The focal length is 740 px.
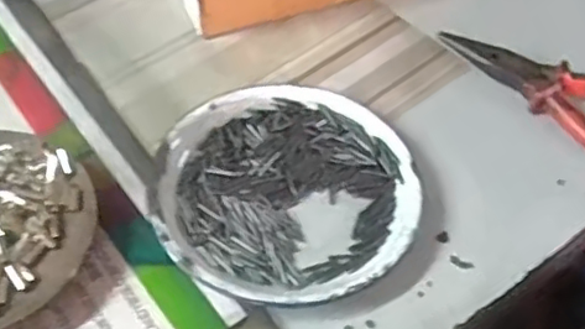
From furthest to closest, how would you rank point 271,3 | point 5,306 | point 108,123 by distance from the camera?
point 271,3, point 108,123, point 5,306

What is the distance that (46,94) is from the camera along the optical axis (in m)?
0.423

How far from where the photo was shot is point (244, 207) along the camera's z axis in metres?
0.372

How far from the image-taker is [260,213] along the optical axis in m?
0.371

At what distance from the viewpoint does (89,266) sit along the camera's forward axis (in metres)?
0.352

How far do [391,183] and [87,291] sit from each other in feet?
0.528

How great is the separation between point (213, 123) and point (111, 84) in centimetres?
7.3

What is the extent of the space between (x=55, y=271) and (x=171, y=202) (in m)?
0.065

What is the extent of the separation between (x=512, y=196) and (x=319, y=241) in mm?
114

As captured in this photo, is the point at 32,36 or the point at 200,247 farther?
the point at 32,36

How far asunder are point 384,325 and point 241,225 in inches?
3.31

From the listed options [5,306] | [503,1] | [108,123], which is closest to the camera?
[5,306]

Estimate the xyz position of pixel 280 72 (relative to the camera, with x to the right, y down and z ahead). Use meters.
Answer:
(-0.007, -0.055, 0.439)

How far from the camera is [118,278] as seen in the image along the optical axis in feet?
1.145

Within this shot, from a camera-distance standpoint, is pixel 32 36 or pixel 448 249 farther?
pixel 32 36

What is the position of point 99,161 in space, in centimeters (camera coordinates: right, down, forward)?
(-10.3, -0.2, 39.4)

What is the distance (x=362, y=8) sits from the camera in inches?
19.05

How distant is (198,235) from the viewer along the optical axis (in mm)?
363

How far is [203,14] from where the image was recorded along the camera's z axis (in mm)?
446

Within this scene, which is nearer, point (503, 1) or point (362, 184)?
point (362, 184)

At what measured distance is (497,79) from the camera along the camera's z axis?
43.7cm

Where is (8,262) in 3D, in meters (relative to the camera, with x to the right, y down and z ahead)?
(-0.131, 0.045, 0.338)

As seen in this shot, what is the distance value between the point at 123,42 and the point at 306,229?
0.586 feet
